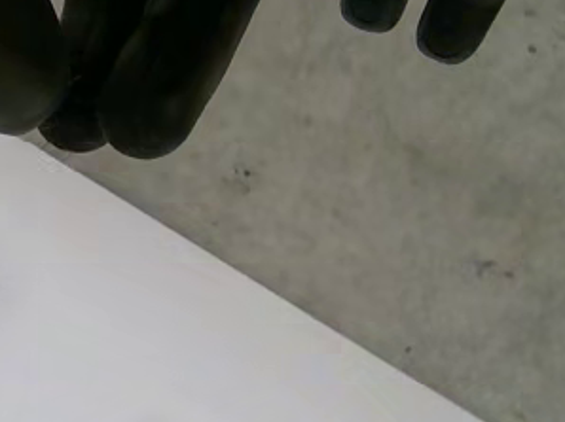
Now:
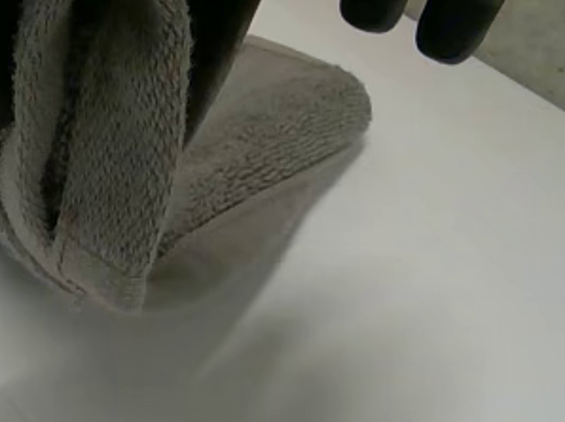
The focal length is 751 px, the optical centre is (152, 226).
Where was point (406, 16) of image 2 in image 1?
[84, 176]
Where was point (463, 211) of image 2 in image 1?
[104, 365]
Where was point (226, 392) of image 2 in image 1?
out of view
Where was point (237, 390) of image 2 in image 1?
out of view
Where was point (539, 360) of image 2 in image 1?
out of view
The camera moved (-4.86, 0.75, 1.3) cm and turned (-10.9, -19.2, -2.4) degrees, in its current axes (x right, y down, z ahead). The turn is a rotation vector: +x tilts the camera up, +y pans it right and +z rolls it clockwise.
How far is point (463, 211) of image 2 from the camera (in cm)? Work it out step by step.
Match in image 1: (104, 365)
Lens distortion: small
Without the rotation = (104, 365) rotated by (10.9, 19.2, 2.4) degrees = (357, 225)
Disparity in x = 357 − 463 = -106 px
Pixels from centre = 357 − 152 = 205 px
Depth = (focal length × move right − pixels from centre × move ahead) / disparity = (751 × (-4.86) − 205 × 1.3) / (-106) = (-3649.86 − 266.5) / (-106) = -3916.36 / (-106) = 36.9 cm
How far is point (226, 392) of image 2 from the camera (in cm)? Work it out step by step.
Match in image 1: out of view, so can't triangulate
Depth by eye ≈ 21.8 cm
